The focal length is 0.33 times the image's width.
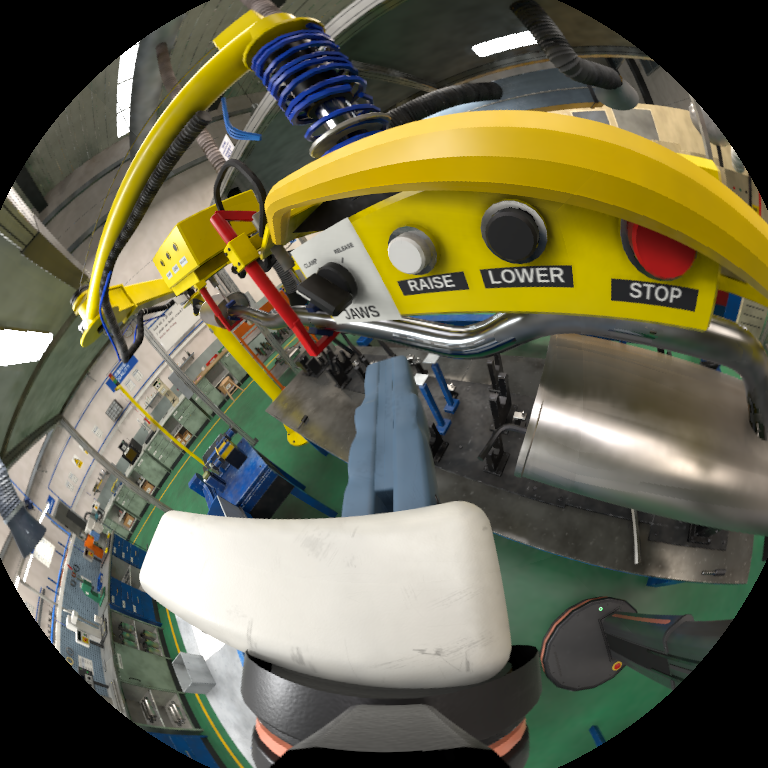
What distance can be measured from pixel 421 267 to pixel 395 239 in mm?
21

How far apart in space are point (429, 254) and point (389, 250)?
23mm

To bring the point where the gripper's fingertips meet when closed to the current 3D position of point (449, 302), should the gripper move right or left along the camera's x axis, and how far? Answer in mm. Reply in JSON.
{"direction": "right", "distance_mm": 38}

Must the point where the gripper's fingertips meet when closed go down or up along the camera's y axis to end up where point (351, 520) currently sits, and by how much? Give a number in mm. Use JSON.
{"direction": "down", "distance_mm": 37}

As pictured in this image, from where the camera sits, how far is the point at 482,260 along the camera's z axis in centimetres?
11.6

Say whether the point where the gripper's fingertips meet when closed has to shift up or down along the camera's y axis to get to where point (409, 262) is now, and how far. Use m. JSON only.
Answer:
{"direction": "up", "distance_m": 0.063}

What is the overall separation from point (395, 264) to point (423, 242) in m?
0.02

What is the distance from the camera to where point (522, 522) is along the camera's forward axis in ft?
2.14

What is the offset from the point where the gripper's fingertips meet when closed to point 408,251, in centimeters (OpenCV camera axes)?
(1.0, -6.7, -1.3)

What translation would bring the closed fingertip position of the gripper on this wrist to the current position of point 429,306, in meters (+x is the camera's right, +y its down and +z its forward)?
(0.027, -0.048, 0.027)

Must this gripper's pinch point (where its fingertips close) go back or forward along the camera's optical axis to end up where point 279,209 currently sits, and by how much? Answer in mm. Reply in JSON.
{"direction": "forward", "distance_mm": 22}

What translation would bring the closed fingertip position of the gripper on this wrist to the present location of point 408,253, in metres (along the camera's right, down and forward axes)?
(0.010, -0.066, -0.012)

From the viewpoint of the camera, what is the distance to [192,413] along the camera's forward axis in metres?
4.41

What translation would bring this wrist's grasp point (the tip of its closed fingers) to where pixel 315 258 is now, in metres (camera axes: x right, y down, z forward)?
(-0.060, -0.100, 0.051)

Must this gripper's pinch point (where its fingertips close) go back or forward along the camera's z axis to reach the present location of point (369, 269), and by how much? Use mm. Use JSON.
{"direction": "forward", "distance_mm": 30}

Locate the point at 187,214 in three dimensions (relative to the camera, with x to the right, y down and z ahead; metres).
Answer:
(-4.773, -4.118, 3.859)

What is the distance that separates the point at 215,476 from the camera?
1.38 meters

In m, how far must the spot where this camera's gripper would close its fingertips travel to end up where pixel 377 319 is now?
0.09

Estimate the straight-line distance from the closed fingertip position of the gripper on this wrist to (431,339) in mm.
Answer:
243

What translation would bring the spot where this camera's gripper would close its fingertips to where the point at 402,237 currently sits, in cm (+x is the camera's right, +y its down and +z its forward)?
(0.6, -7.4, -1.7)
